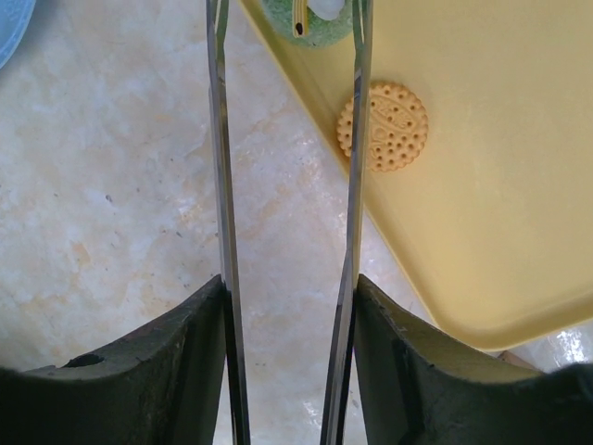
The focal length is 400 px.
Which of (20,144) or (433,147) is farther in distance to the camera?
(20,144)

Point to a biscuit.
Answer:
(383, 125)

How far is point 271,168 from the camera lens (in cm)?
25.1

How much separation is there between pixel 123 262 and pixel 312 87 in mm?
191

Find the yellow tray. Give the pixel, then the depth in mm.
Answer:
(557,185), 216 mm

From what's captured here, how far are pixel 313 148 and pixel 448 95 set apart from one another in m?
0.08

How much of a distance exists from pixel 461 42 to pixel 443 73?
1.7 cm

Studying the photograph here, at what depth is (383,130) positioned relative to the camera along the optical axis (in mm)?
217

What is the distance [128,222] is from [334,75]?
177 millimetres

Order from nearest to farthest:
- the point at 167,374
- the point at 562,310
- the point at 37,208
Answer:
the point at 167,374, the point at 562,310, the point at 37,208

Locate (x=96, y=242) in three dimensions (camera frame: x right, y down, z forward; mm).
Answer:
(-150, 15, 301)

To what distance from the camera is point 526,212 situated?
225mm

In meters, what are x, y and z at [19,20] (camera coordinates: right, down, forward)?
(-0.165, -0.120, 0.238)

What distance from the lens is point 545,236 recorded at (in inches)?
8.94

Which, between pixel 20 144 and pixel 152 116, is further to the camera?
pixel 20 144

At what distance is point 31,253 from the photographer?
0.32 metres

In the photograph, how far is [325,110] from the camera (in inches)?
9.01

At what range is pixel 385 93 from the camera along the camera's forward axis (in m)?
0.21

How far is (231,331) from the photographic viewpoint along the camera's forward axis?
0.13 meters
